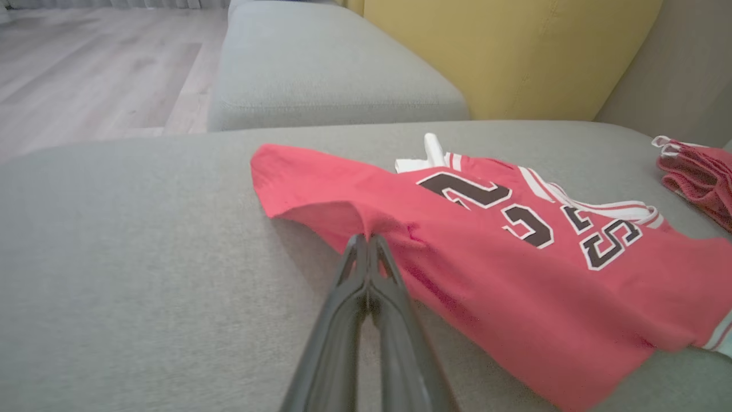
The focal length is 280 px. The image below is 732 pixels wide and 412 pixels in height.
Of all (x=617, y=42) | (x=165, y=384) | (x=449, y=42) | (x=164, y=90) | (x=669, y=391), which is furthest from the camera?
(x=164, y=90)

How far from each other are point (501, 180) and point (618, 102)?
0.65 metres

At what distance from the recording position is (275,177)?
24.1 cm

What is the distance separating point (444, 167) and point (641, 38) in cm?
68.4

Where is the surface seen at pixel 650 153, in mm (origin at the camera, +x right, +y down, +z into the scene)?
(463, -106, 432)

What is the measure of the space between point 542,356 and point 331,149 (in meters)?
0.28

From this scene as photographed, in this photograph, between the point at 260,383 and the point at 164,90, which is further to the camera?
the point at 164,90

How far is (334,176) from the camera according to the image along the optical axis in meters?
0.21

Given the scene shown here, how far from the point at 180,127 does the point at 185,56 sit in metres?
0.92

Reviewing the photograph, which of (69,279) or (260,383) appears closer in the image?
(260,383)

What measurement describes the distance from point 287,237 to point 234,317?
7.1 centimetres

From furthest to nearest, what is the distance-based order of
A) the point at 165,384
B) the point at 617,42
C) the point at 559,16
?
the point at 617,42 > the point at 559,16 > the point at 165,384

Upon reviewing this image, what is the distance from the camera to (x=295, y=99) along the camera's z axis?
20.35 inches

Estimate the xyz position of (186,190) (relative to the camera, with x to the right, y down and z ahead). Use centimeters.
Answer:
(-16.6, -2.6, 25.6)

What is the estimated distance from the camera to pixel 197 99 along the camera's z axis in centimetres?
122.2

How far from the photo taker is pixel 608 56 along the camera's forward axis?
551 millimetres

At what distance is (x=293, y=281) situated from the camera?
19.6 centimetres

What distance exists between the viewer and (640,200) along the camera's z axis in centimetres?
31.4

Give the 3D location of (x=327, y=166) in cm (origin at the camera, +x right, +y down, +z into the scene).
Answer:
(-3.0, -4.1, 21.9)

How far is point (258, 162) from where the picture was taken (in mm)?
252

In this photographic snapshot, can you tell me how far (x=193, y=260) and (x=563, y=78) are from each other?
28.26 inches

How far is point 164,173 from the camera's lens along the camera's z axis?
0.27 metres
